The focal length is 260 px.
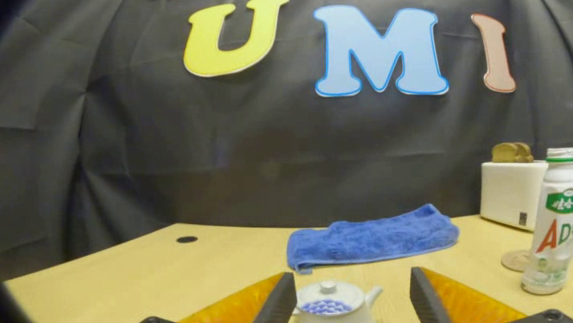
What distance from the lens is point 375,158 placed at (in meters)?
0.617

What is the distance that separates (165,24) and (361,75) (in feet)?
2.435

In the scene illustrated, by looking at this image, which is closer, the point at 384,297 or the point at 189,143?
the point at 384,297

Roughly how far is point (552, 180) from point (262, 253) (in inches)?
20.20

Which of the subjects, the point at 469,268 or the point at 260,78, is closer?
the point at 469,268

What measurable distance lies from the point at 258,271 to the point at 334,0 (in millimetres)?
821

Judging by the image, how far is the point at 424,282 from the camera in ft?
0.347

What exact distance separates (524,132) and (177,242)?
1.036 m

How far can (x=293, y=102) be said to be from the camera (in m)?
0.652

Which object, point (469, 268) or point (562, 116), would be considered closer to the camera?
point (469, 268)

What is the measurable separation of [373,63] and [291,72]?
216 mm

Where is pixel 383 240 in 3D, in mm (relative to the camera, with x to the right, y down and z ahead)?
(171, 167, 432)

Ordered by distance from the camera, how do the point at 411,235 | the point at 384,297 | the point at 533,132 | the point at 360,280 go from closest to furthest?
the point at 384,297, the point at 360,280, the point at 411,235, the point at 533,132

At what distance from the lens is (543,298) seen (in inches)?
5.44

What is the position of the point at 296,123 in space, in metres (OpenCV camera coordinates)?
(0.023, -0.109, 0.654)

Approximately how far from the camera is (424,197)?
0.596 m

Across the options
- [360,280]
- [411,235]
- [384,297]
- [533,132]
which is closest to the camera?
[384,297]

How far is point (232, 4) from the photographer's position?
2.321 feet

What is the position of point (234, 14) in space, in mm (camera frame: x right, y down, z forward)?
(-202, -528, 702)

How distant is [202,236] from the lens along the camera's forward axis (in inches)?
25.35

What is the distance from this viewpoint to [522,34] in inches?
19.42

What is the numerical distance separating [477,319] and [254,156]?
0.649 metres

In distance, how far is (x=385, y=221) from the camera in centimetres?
55.2
